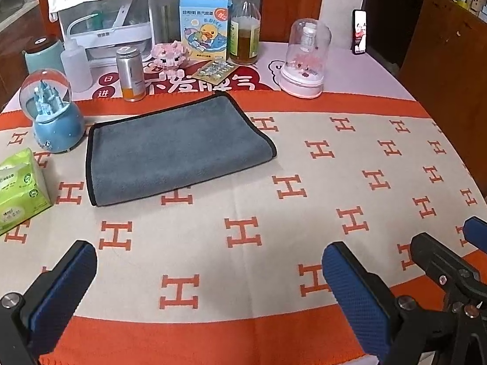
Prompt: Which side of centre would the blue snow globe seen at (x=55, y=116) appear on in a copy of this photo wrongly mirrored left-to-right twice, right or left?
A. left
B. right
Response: A. left

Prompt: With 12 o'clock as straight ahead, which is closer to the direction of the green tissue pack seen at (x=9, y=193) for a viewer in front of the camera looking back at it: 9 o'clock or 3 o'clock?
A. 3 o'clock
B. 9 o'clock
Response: A. 3 o'clock

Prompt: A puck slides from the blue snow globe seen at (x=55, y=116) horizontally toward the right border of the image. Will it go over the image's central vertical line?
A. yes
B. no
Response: A. yes

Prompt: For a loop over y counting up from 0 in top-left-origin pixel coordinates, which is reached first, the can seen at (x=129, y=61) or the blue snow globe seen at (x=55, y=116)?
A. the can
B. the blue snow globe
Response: A. the can

